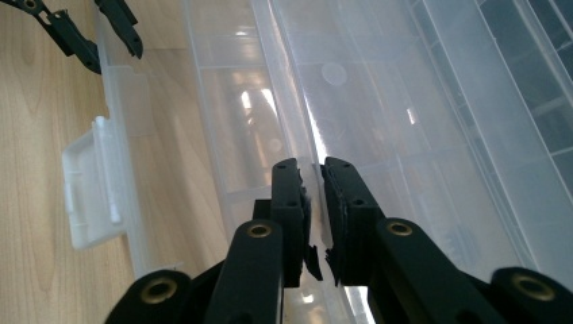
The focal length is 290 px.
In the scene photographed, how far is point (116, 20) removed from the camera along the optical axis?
0.183m

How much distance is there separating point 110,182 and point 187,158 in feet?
0.390

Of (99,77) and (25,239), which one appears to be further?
(99,77)

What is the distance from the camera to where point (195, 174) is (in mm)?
271

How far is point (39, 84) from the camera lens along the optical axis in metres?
0.252

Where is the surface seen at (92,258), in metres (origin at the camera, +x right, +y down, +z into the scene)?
(-0.149, 0.074, 0.224)

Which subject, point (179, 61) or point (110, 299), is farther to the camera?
point (179, 61)

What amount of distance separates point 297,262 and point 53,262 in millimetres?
228

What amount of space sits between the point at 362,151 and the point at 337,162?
4.48 inches

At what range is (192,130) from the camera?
284 millimetres

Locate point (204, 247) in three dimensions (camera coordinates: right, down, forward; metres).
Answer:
(-0.070, 0.074, 0.253)

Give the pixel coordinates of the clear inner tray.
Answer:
(297, 101)

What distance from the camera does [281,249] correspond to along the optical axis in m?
0.065

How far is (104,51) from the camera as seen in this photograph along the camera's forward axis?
179 mm

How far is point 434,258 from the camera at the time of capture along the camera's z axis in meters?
0.060

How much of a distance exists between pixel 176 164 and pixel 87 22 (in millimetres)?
168

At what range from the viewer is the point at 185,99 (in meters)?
0.293

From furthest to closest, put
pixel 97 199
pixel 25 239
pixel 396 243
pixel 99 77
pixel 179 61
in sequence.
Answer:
pixel 179 61
pixel 99 77
pixel 25 239
pixel 97 199
pixel 396 243
